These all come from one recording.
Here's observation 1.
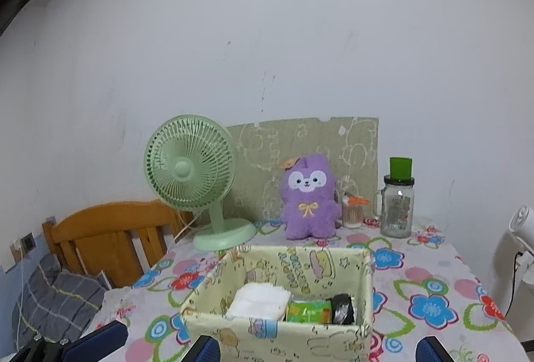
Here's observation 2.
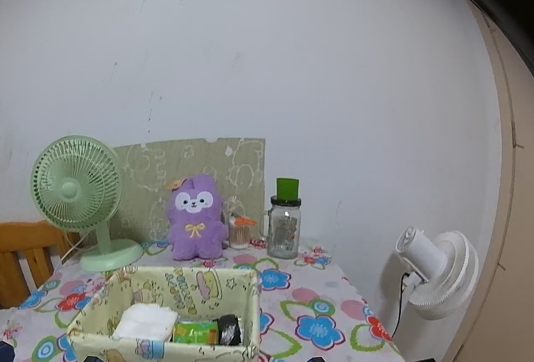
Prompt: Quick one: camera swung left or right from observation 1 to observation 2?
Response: right

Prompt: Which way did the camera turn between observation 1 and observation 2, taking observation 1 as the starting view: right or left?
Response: right

